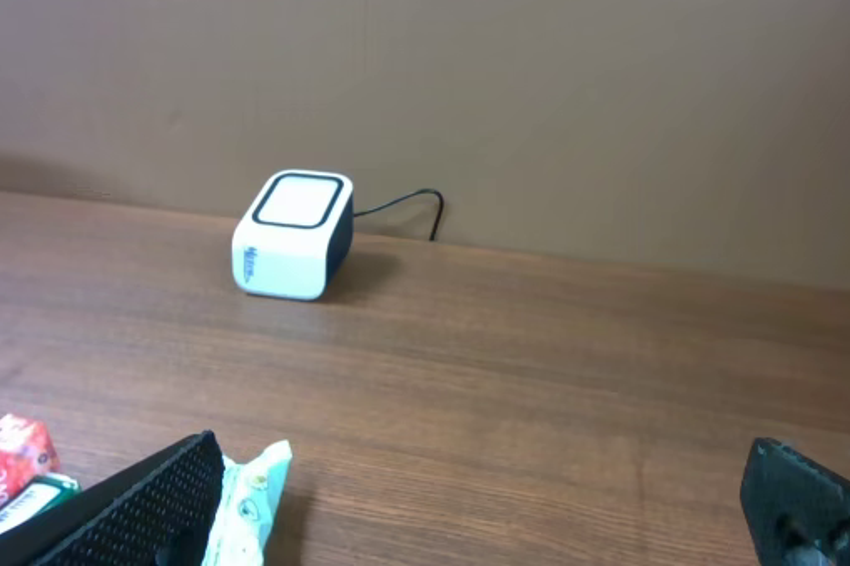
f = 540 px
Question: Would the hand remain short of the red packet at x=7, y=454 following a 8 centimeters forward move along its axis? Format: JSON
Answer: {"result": true}

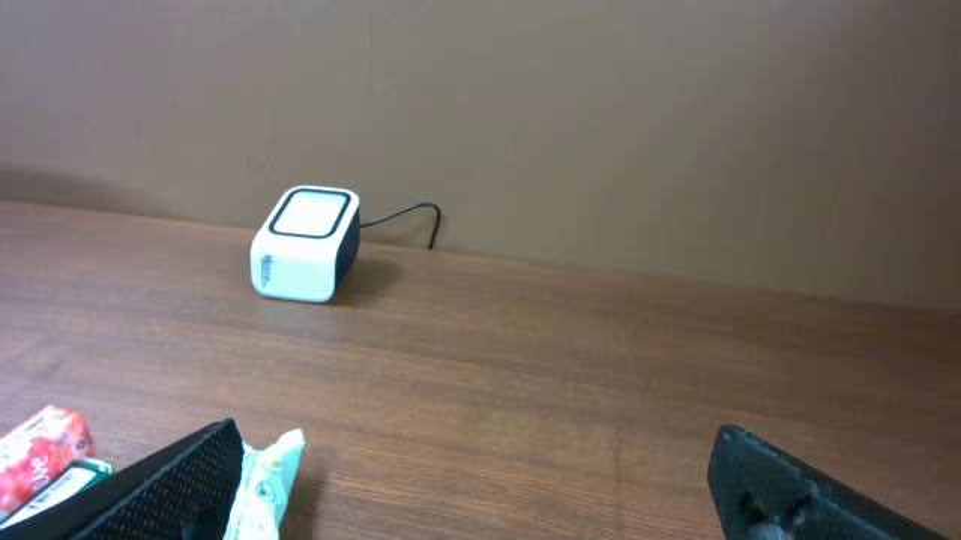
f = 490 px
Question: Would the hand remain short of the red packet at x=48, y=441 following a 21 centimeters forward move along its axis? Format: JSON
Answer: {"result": false}

